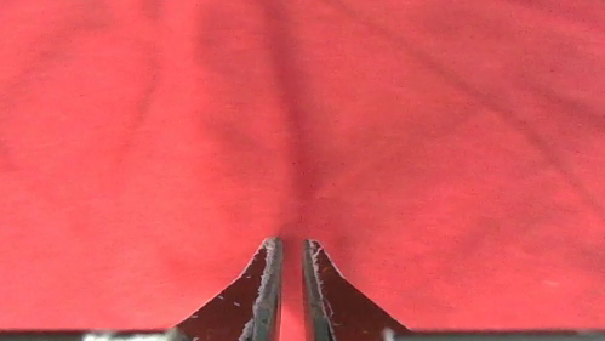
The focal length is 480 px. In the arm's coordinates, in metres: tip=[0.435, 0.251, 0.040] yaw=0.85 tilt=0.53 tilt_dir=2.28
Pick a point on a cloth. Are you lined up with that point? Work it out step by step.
Cloth: pixel (158, 81)
Spot straight below the gripper: (285, 217)
Offset right in the image ≈ -0.041 m
Offset up in the image ≈ 0.049 m
Image right, in the arm's axes = (cos(yaw), sin(yaw)) = (cos(0.85), sin(0.85)) = (0.660, 0.751)
Image up, in the arm's axes = (-sin(yaw), cos(yaw)) = (-0.751, 0.660)
Move = offset right × image right + offset up × image up = -0.041 × (0.660, 0.751) + 0.049 × (-0.751, 0.660) = (-0.064, 0.002) m
Target = tip + move = (0.435, 0.251) + (-0.064, 0.002) = (0.371, 0.253) m
Distance to move = √((-0.064)² + 0.002²) = 0.064 m
Lined up (within 0.02 m)? 0.064 ≥ 0.02, so no
